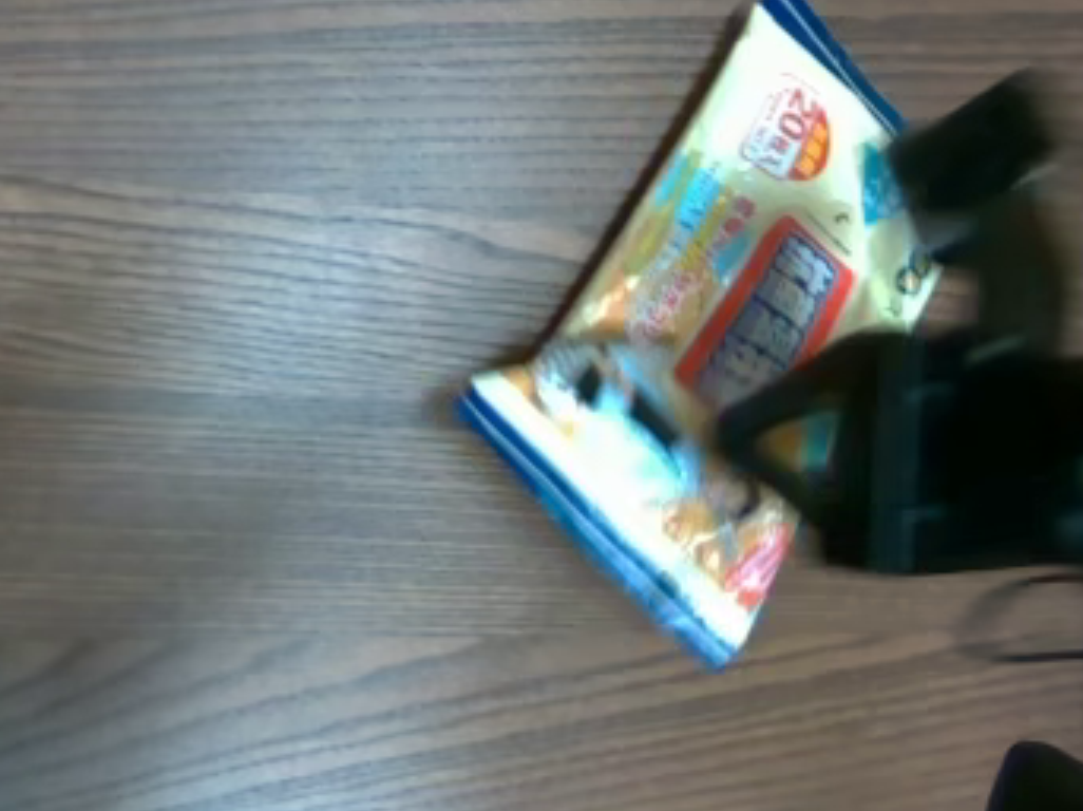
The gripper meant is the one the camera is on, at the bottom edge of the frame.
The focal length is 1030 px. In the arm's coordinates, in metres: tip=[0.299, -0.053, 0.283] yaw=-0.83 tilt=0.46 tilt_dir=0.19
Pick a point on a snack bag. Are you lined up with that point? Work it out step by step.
Snack bag: at (761, 261)
Spot straight below the gripper: (220, 477)
Offset right in the picture ≈ 0.216 m
Offset up in the picture ≈ 0.085 m
Picture right, in the arm's axes = (cos(yaw), sin(yaw)) = (cos(-0.83), sin(-0.83)) = (0.675, -0.738)
Picture up, in the arm's axes = (-sin(yaw), cos(yaw)) = (0.738, 0.675)
Move = offset right × picture right + offset up × picture up = 0.216 × (0.675, -0.738) + 0.085 × (0.738, 0.675) = (0.209, -0.102) m
Target = tip + move = (0.299, -0.053) + (0.209, -0.102) = (0.508, -0.155) m
Distance to move = √(0.209² + (-0.102)²) = 0.233 m
Lined up (within 0.02 m)? 0.233 ≥ 0.02, so no
